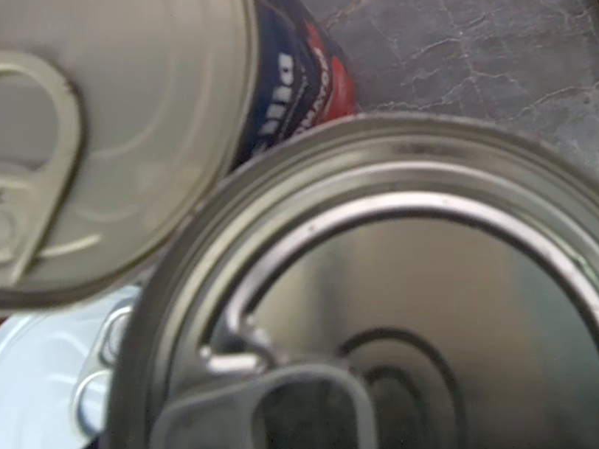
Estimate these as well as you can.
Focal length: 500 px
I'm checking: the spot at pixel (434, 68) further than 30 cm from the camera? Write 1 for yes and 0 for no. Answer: 0
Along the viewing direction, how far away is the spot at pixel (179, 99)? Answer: Close to 7.8 cm.
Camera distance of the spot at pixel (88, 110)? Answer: Its depth is about 8.2 cm.
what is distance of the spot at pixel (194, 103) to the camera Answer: It's 7.8 cm away.
